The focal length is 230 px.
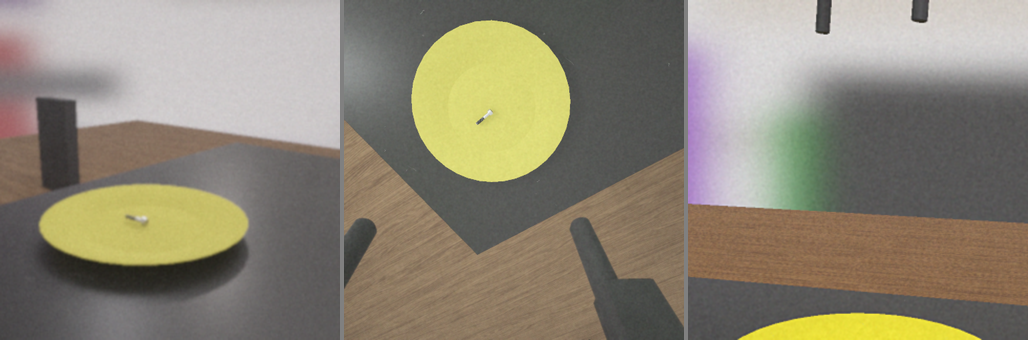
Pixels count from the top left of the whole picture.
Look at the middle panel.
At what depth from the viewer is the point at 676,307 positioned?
1.920m

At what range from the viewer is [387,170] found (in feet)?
4.106

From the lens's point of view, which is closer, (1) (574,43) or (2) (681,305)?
(1) (574,43)

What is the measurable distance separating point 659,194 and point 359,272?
2.050 metres

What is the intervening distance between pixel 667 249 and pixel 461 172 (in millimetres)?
1746

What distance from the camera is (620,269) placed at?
5.559 feet

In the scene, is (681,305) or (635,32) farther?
(681,305)

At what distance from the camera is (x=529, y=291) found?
1.754 meters

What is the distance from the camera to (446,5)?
1.100 ft

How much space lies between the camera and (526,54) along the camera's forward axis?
360 millimetres

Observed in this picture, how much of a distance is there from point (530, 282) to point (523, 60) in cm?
168.3

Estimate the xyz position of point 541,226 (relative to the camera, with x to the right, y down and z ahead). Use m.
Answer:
(0.173, 0.367, 1.485)

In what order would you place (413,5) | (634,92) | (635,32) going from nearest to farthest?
1. (413,5)
2. (635,32)
3. (634,92)

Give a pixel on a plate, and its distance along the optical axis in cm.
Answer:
(498,84), 38.5 cm

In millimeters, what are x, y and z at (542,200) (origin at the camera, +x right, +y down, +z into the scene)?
(61, 66, 497)

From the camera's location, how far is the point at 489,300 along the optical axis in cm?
177.6

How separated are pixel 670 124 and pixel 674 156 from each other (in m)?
1.059

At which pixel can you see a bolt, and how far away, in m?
[485,116], 0.398 m

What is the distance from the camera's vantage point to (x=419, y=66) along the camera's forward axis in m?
0.351
